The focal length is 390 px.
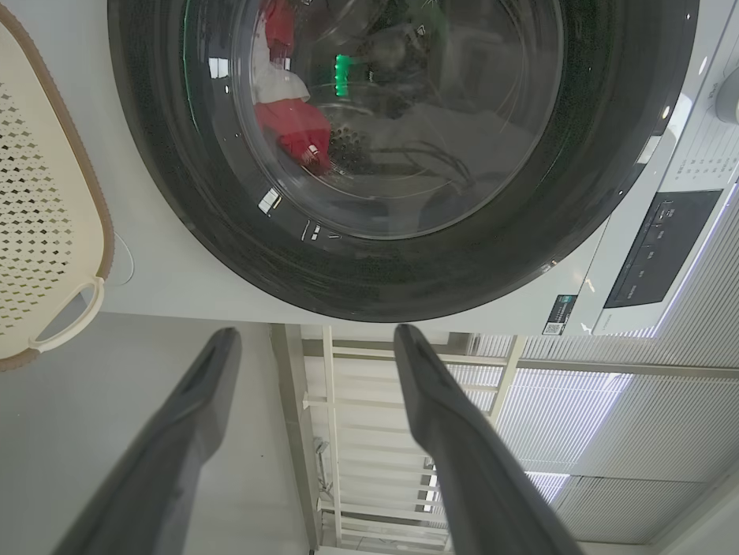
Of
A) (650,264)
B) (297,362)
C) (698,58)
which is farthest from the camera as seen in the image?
(297,362)

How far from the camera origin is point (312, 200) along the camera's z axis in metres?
0.454

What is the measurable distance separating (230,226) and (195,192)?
51mm

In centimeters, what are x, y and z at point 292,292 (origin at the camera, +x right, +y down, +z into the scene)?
(-9.2, 1.9, 45.7)

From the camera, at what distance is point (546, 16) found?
34.7 cm

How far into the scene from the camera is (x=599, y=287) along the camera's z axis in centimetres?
49.6

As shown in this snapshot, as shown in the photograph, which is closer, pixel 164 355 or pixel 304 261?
pixel 304 261

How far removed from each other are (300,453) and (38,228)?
78.74 inches

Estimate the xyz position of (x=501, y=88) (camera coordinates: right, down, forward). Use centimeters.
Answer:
(13.0, -18.6, 40.1)

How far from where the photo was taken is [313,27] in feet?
1.405

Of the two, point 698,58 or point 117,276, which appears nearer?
point 698,58

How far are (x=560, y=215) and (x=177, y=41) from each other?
39.2 cm

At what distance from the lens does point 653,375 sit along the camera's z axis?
209.5 centimetres

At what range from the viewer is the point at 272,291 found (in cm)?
46.0

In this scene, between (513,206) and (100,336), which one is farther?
(100,336)

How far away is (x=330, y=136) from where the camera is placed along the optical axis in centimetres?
48.6

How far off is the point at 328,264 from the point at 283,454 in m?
1.787

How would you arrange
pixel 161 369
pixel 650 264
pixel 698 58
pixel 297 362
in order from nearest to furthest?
pixel 698 58 < pixel 650 264 < pixel 161 369 < pixel 297 362

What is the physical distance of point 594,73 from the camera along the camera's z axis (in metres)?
0.344

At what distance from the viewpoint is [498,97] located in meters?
0.404

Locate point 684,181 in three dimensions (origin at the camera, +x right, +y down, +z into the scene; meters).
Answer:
(0.323, -0.099, 0.422)

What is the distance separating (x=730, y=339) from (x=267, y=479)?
2320mm

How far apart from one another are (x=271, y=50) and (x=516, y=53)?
0.247 meters
